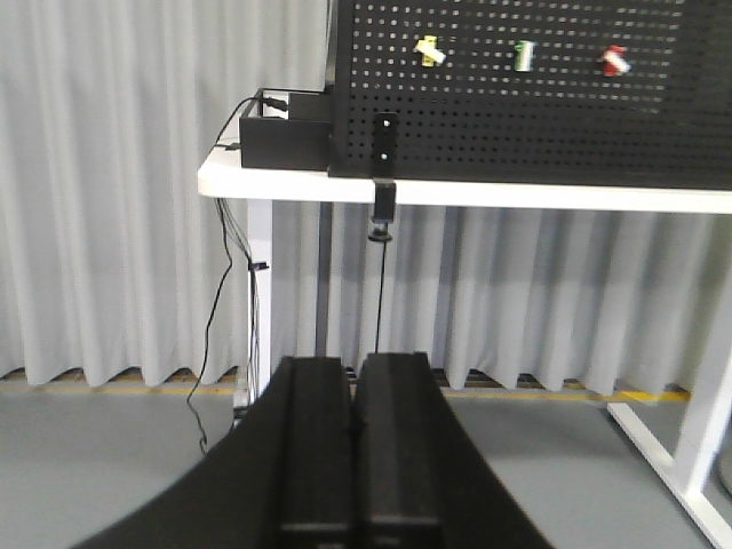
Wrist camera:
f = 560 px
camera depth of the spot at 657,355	178.5 cm
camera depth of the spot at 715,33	77.0 cm
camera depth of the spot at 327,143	81.1 cm
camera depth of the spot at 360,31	72.8 cm
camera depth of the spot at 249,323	112.3 cm
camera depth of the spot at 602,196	81.7 cm
